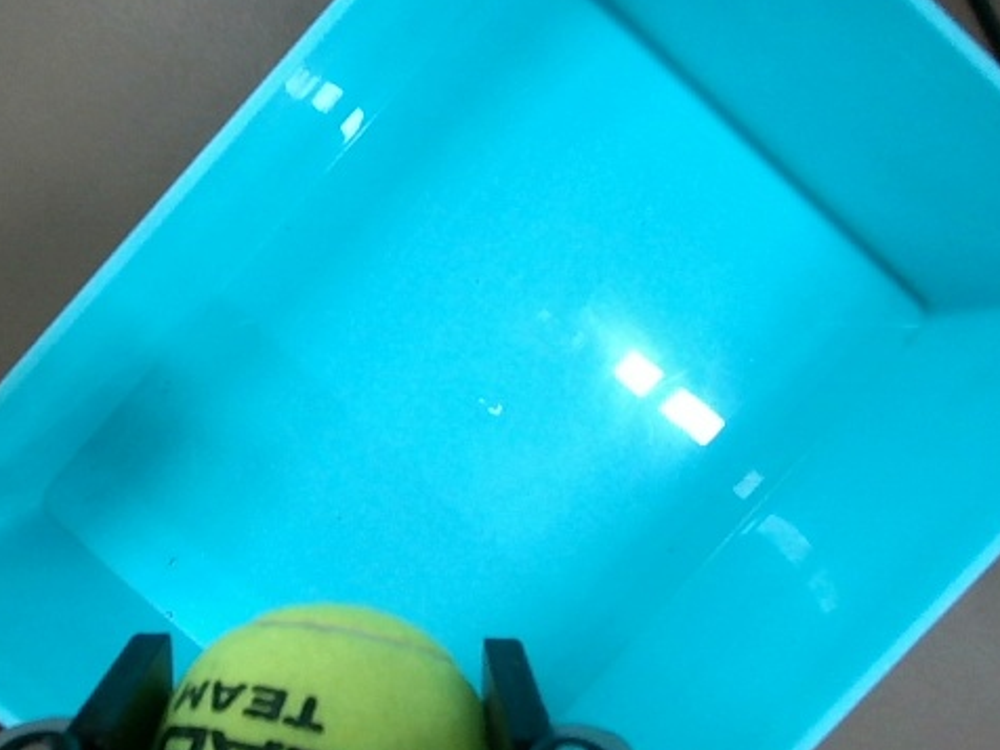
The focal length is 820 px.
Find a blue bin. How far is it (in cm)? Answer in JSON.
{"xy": [593, 316], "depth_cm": 32.6}
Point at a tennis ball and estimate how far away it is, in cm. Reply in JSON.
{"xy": [322, 746], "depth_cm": 12.1}
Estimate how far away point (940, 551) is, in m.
0.243
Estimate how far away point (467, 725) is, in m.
0.133
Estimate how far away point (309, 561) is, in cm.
33.1
